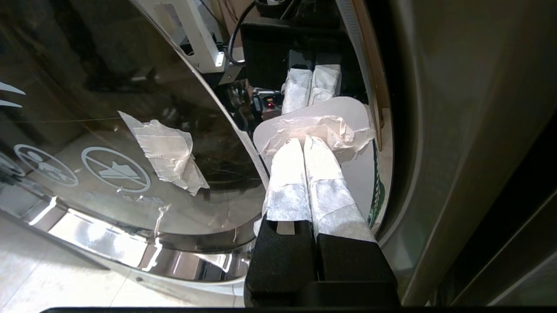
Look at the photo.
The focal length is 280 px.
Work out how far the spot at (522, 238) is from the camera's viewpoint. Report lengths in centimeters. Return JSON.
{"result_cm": 19.9}
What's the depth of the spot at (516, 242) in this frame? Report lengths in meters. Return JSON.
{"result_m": 0.206}
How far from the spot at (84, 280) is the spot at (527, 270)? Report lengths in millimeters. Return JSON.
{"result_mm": 989}
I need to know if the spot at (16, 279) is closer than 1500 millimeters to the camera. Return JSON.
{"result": true}
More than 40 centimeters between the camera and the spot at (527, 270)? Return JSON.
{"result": false}
